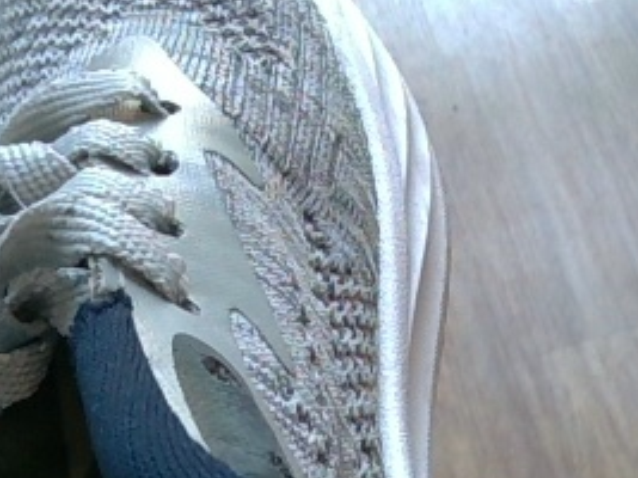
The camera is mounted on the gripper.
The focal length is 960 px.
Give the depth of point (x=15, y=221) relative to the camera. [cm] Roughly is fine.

Point (x=15, y=221) has a depth from the camera of 10 cm.

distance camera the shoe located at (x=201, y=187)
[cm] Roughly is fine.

In camera coordinates, the shoe located at (x=201, y=187) has a depth of 12 cm.

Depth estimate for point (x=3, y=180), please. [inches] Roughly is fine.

The z-distance from the camera to point (x=3, y=180) is 4 in.

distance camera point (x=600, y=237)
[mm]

Point (x=600, y=237) sits 609 mm from the camera.

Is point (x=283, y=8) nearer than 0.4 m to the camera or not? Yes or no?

Yes

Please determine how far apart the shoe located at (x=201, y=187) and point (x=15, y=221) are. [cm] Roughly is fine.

From the shoe located at (x=201, y=187) to point (x=15, y=221) it is 3 cm.

